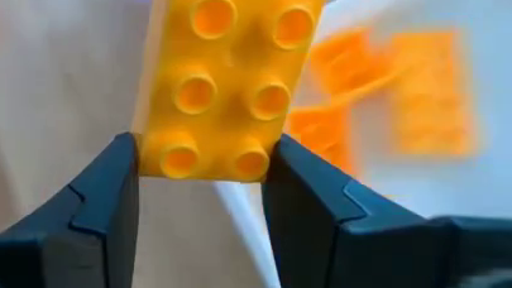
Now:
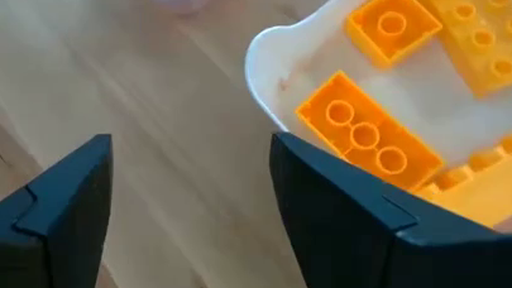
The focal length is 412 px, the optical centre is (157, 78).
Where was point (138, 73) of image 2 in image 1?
[106, 68]
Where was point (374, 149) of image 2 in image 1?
hidden
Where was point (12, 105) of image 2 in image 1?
out of view
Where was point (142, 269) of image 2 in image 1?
hidden
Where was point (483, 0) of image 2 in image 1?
[435, 62]
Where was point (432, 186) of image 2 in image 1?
hidden
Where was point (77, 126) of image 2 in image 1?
[39, 107]
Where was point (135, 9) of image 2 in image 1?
[118, 7]
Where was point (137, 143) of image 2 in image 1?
[89, 134]
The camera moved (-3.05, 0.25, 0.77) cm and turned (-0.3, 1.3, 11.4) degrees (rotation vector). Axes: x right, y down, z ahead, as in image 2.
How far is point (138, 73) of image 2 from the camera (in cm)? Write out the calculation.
Same point in image 1: (106, 68)
Lens distortion: small
With the camera's turn undone = (106, 68) rotated by (0.3, -1.3, -11.4) degrees = (95, 77)
Shift in x = 95 - 138 = -43 px
Pixels from centre = 95 - 157 = -62 px
Depth = (focal length · move right - pixels from centre · move ahead) / shift = (412 · (-3.05) - (-62) · 0.77) / (-43) = (-1256.6 - (-47.74)) / (-43) = -1208.86 / (-43) = 28.1 cm
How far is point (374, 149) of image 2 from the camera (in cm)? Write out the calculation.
Same point in image 1: hidden, so can't triangulate
Depth ≈ 20.2 cm
